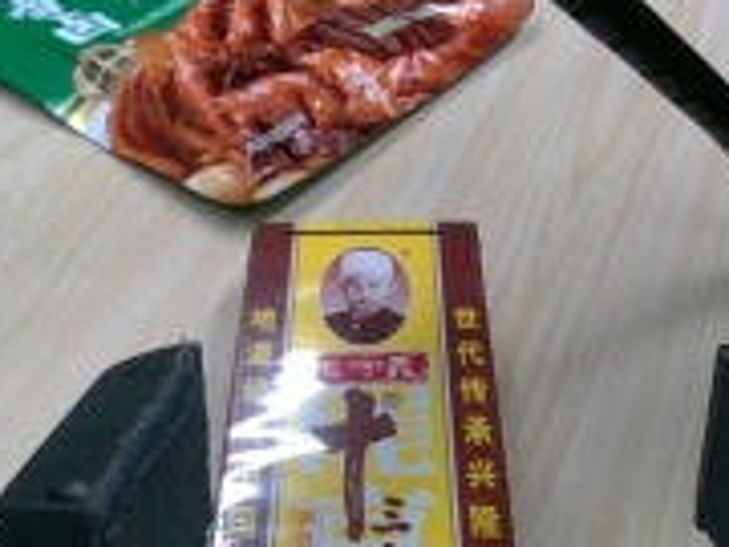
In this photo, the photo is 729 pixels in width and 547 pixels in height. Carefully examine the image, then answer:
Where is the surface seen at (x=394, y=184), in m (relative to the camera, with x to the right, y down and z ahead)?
(0.010, -0.027, 0.281)

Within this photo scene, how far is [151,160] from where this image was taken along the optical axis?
11.09 inches

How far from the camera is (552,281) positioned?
250 mm

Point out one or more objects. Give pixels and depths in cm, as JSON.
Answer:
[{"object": "spice box", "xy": [370, 476], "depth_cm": 17.6}]

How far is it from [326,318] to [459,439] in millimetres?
45

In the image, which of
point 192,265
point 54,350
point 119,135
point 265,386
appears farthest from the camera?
point 119,135

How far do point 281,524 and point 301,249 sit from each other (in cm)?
7.8

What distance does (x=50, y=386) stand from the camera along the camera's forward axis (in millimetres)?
224

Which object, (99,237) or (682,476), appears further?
(99,237)

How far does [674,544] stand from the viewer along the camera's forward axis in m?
0.19

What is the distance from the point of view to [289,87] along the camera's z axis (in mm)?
299

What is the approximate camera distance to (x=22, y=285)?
250 millimetres

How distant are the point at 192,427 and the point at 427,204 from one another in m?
0.19

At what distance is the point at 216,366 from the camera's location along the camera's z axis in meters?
0.23

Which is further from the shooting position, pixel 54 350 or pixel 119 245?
pixel 119 245

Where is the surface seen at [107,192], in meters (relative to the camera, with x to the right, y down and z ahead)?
(-0.080, -0.025, 0.279)

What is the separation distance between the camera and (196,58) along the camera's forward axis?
1.022ft

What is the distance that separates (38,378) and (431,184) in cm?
13.0
